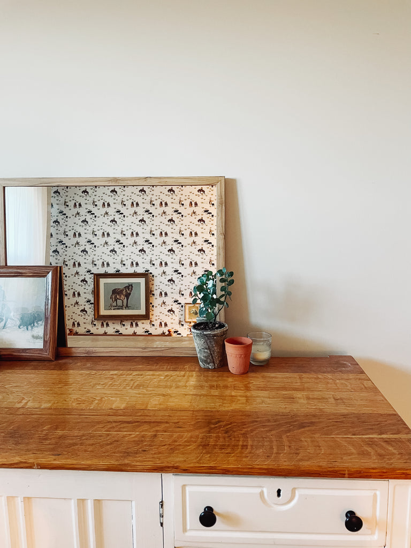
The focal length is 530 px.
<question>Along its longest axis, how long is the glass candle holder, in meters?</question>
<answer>Maybe 0.1 m.</answer>
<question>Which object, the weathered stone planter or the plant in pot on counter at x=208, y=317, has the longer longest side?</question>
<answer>The plant in pot on counter is larger.</answer>
